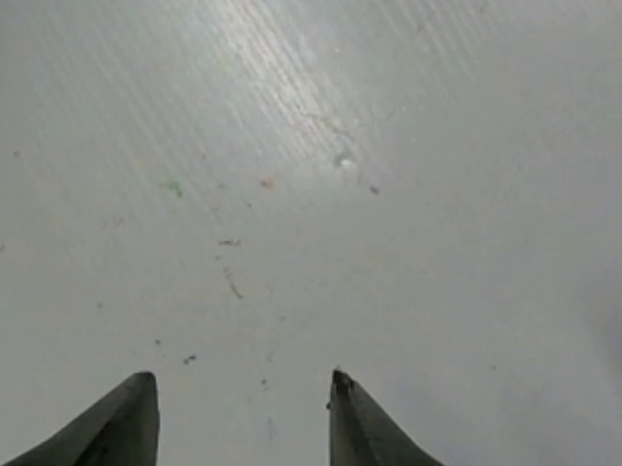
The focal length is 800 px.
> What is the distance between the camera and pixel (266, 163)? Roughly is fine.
12 in from the camera.
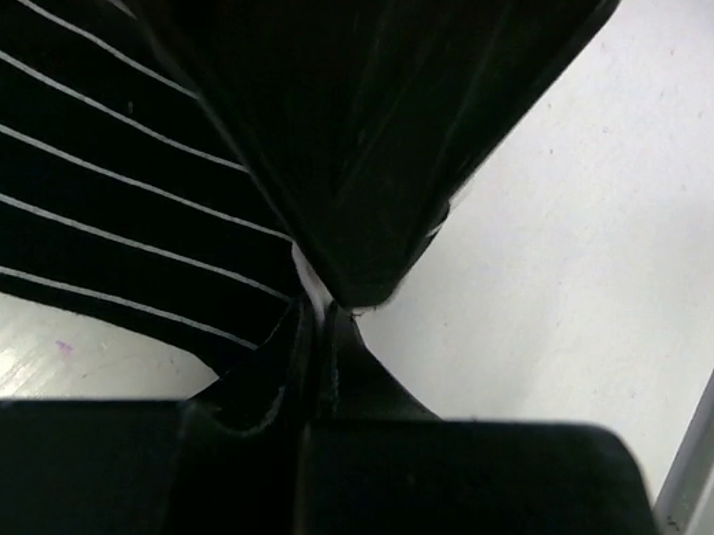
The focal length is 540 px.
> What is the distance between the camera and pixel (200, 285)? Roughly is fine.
6 in from the camera.
